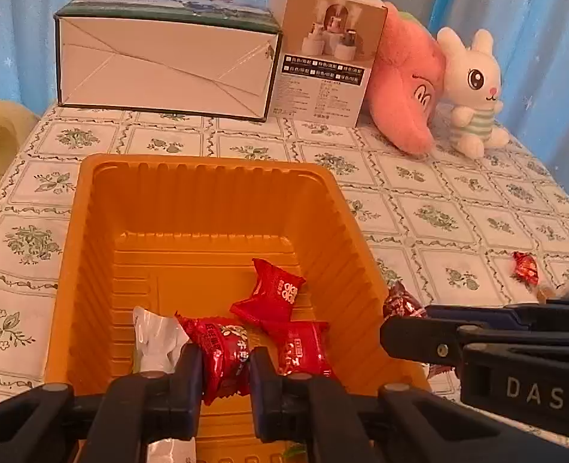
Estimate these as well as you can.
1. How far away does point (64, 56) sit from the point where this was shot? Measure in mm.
471 millimeters.
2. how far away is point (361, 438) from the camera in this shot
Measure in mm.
74 millimeters.
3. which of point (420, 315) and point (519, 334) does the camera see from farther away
Point (420, 315).
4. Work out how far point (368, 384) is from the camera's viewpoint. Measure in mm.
285 millimeters.
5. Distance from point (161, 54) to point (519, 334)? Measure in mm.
495 millimeters.
